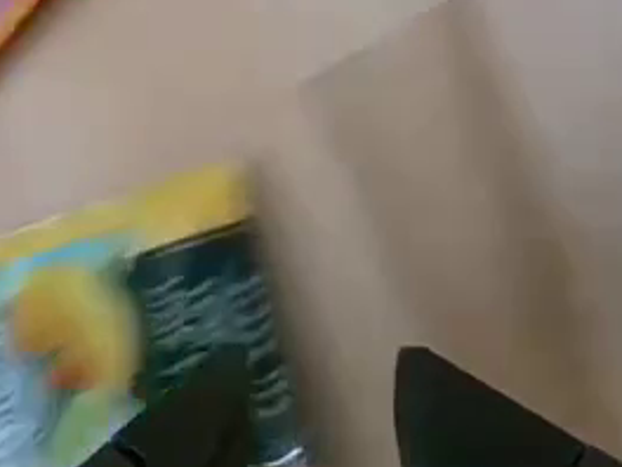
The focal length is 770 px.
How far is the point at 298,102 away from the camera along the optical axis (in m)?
0.132

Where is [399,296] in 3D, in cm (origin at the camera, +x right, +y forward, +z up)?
(1.4, 12.5, -1.0)

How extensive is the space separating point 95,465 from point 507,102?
0.084 meters

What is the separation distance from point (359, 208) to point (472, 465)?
58mm

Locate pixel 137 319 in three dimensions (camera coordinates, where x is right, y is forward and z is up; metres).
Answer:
(-0.032, 0.139, -0.016)

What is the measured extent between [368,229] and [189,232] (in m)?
0.032

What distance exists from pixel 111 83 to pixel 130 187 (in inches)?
0.80

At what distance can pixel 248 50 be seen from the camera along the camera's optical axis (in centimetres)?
13.5

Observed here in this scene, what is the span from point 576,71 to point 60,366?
105mm

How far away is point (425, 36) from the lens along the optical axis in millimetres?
125

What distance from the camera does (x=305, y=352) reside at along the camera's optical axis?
0.428 feet

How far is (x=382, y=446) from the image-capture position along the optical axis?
12.6 centimetres

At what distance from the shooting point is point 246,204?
0.439 feet

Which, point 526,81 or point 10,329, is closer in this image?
point 526,81

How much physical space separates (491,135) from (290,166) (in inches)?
1.32

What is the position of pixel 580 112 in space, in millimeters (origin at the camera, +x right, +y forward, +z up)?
(40, 118, 18)

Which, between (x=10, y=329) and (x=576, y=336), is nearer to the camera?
(x=576, y=336)

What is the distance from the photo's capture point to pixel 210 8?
13.7 cm

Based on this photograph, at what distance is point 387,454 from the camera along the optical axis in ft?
0.412

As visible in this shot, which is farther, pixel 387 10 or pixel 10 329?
pixel 10 329

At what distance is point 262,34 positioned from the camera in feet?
0.440
